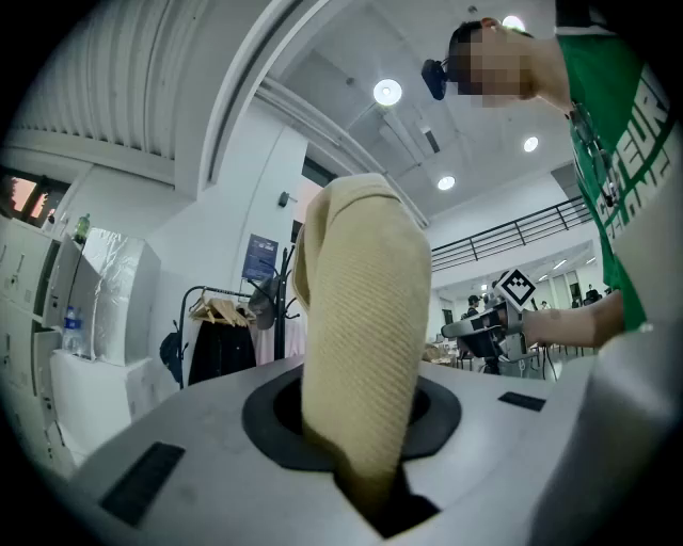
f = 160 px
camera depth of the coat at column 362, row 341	6 cm
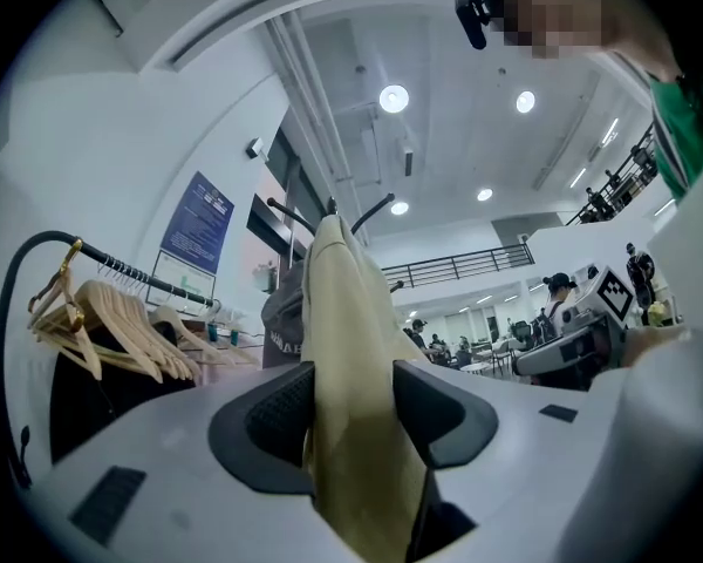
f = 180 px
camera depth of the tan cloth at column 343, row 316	10 cm
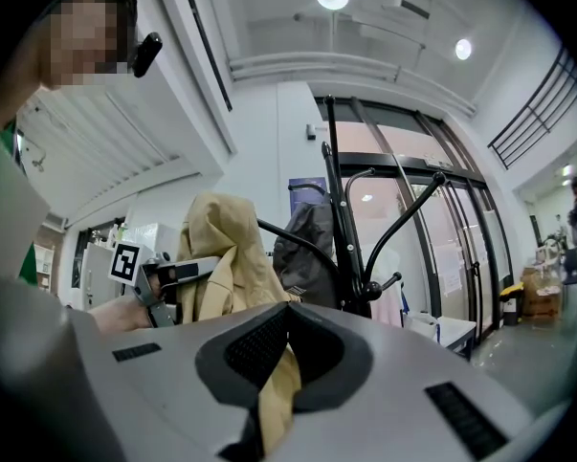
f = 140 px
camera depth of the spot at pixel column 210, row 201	20 cm
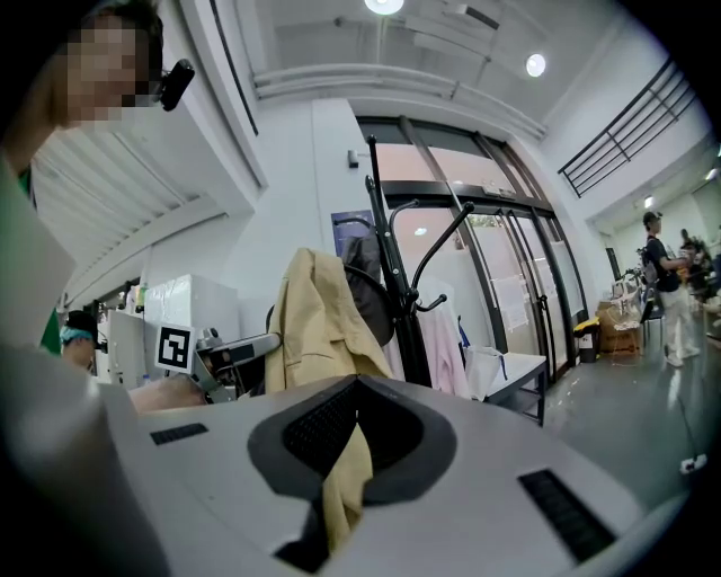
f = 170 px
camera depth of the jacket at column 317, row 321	27 cm
